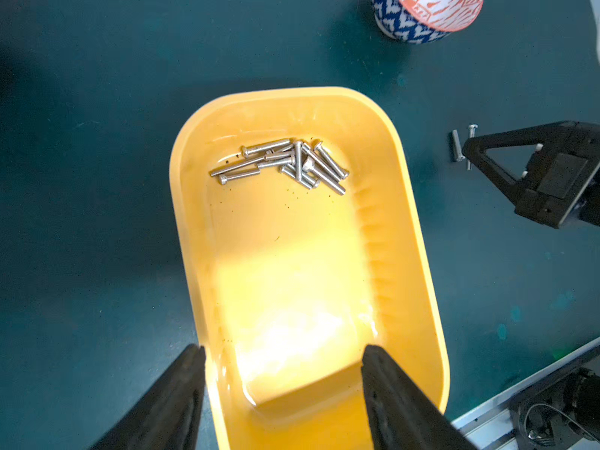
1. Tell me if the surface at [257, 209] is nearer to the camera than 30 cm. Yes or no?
Yes.
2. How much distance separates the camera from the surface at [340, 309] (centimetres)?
23.3 cm, roughly.
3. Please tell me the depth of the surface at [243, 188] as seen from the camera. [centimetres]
Looks like 21.0 cm.
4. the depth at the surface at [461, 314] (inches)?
I'd estimate 10.9 in.
